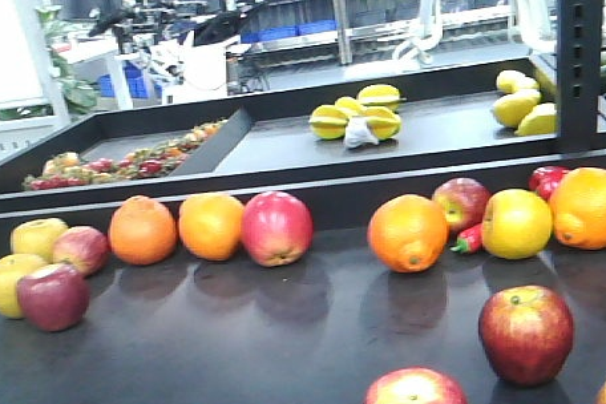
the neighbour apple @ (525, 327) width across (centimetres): 7.4
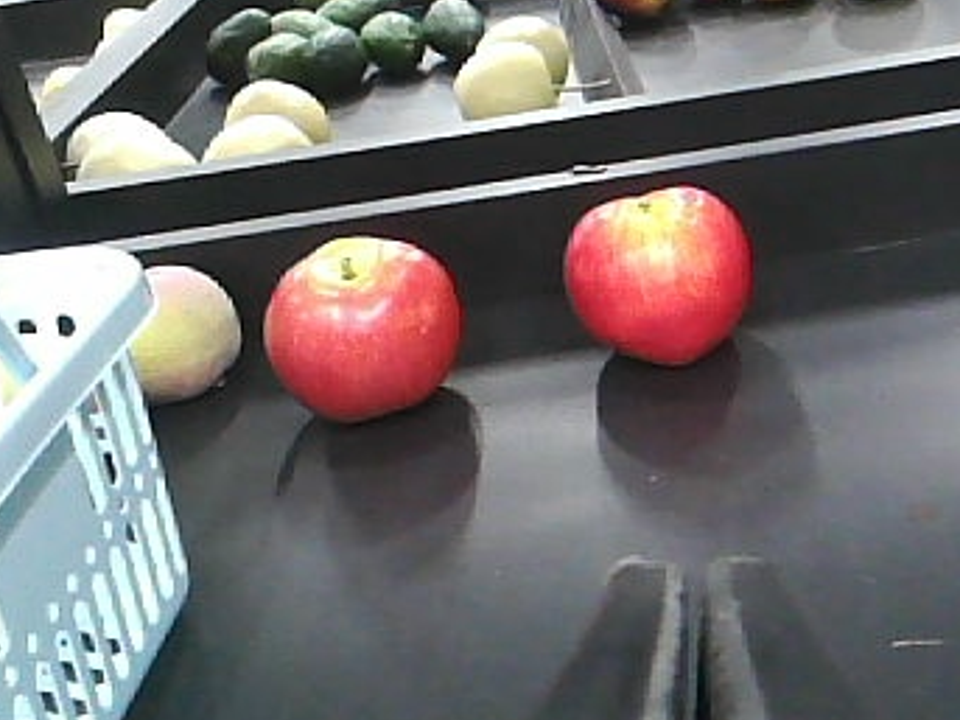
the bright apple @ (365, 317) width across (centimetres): 9.8
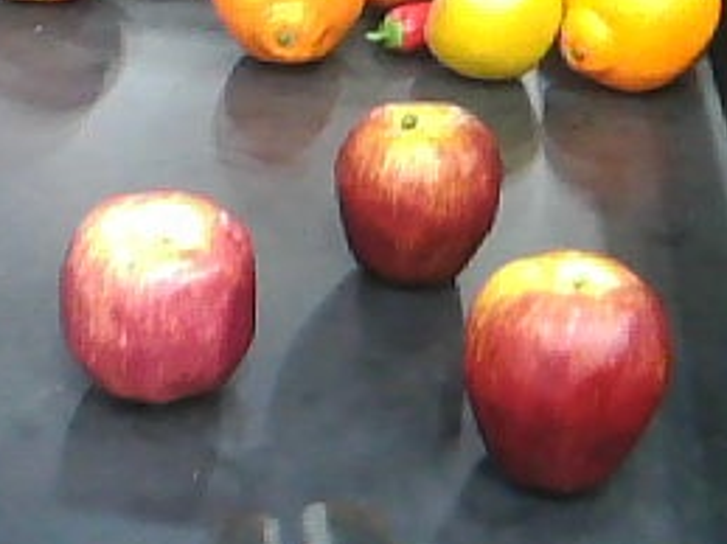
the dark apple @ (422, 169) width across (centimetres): 7.1
